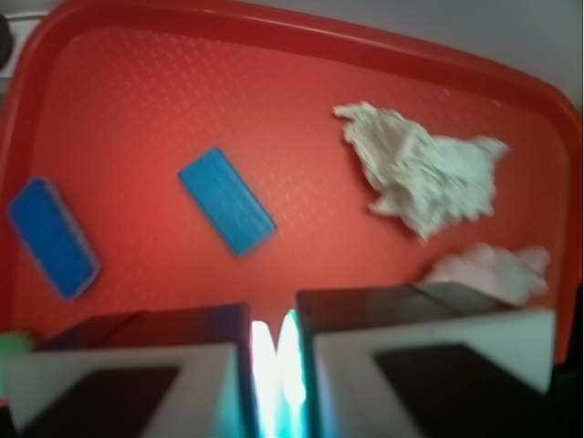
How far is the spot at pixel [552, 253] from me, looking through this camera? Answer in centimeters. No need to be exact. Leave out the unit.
20
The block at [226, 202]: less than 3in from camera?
Nope.
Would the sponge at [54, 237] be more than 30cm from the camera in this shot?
Nope.
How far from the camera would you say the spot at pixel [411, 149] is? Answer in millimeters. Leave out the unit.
152
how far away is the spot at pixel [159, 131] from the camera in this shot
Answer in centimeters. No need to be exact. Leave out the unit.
18
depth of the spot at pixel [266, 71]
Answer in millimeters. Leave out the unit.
188
